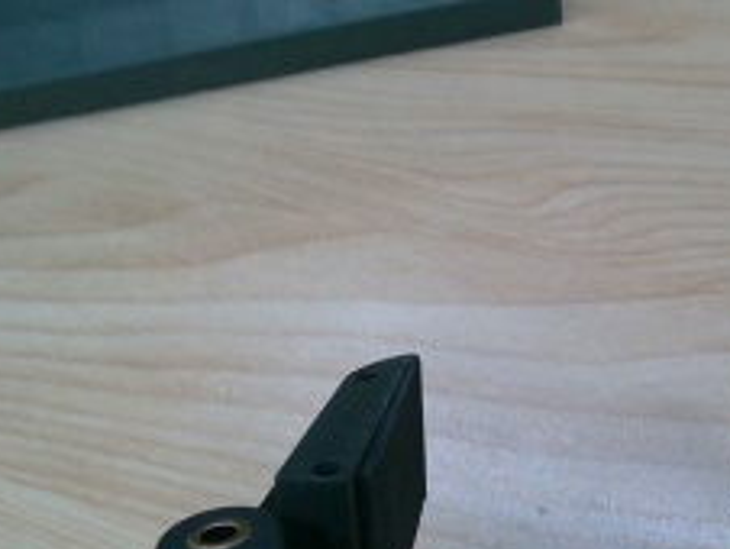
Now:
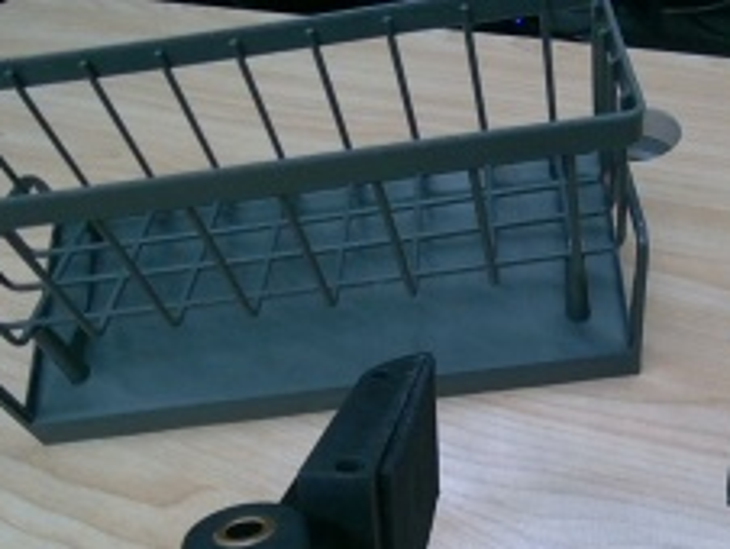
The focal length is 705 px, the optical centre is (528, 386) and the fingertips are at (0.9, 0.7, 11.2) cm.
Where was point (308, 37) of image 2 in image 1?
out of view
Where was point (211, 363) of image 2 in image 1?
[42, 37]
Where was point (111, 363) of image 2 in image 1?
out of view
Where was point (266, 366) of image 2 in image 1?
[115, 37]
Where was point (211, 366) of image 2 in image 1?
[43, 40]
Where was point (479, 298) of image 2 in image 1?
out of view
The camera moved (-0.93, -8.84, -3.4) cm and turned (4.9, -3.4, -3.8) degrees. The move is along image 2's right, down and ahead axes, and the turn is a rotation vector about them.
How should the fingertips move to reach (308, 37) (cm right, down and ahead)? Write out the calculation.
Match in image 1: out of view, so can't triangulate
Estimated depth ≈ 24.4 cm
Right of the camera = (x - centre x) × depth / focal length = (308 - 528) × 24.4 / 705 = -7.6 cm
Down from the camera = (y - centre y) × depth / focal length = (37 - 386) × 24.4 / 705 = -12.1 cm
From the fingertips = (right, down, depth) - fingertips = (-7.6, -12.1, 24.4) - (0.9, 0.7, 11.2) = (-8.5, -12.8, 13.2) cm
Is that point where the fingertips would close? no
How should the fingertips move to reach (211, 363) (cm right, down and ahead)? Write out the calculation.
Match in image 1: (42, 37)
Lens distortion: small
Corrected for the turn = (42, 37) rotated by (-4.9, 3.4, 3.8) degrees = (138, 93)
Parallax in y = 93 - 363 = -270 px
Pixels from centre = 93 - 386 = -293 px
Depth = (focal length × move down - pixels from centre × move ahead) / parallax = (705 × (-8.84) - (-293) × (-3.4)) / (-270) = (-6232.2 - 996.2) / (-270) = -7228.4 / (-270) = 26.8 cm
Right of the camera = (x - centre x) × depth / focal length = (211 - 528) × 26.8 / 705 = -12.1 cm
Down from the camera = (y - centre y) × depth / focal length = (363 - 386) × 26.8 / 705 = -0.9 cm
From the fingertips = (right, down, depth) - fingertips = (-12.1, -0.9, 26.8) - (0.9, 0.7, 11.2) = (-13.0, -1.6, 15.6) cm
Is that point where the fingertips would close? no
